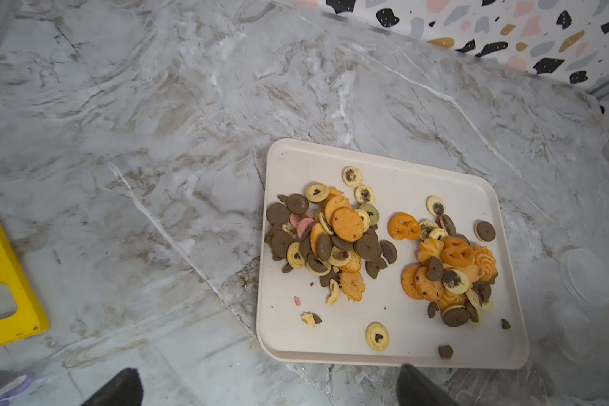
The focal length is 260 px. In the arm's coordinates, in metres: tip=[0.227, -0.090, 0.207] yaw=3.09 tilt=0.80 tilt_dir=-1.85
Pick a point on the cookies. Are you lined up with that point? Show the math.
Cookies: pixel (340, 237)
Spot straight below the gripper: (228, 340)
Error right in the picture ~ 0.129 m
Error up in the picture ~ 0.112 m
Picture right, in the arm's axes = (cos(yaw), sin(yaw)) = (cos(3.09), sin(3.09)) = (-0.999, 0.052)
Picture up, in the arm's axes = (-sin(yaw), cos(yaw)) = (-0.052, -0.999)
Move = error right * picture right + error up * picture up = 0.129 * (-0.999, 0.052) + 0.112 * (-0.052, -0.999) = (-0.135, -0.105) m
Goal = tip + move = (0.227, -0.090) + (-0.135, -0.105) = (0.092, -0.195) m
Distance to move = sqrt((-0.135)**2 + (-0.105)**2) = 0.171 m
Lined up (within 0.02 m)? 0.171 >= 0.02, so no
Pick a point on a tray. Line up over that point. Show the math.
Tray: pixel (402, 345)
Spot straight below the gripper: (228, 340)
Error right in the picture ~ 0.217 m
Error up in the picture ~ -0.008 m
Picture right, in the arm's axes = (cos(yaw), sin(yaw)) = (cos(3.09), sin(3.09)) = (-0.999, 0.052)
Picture up, in the arm's axes = (-sin(yaw), cos(yaw)) = (-0.052, -0.999)
Move = error right * picture right + error up * picture up = 0.217 * (-0.999, 0.052) + (-0.008) * (-0.052, -0.999) = (-0.216, 0.019) m
Goal = tip + move = (0.227, -0.090) + (-0.216, 0.019) = (0.011, -0.071) m
Distance to move = sqrt((-0.216)**2 + 0.019**2) = 0.217 m
Already lined up (within 0.02 m)? 0.217 >= 0.02, so no
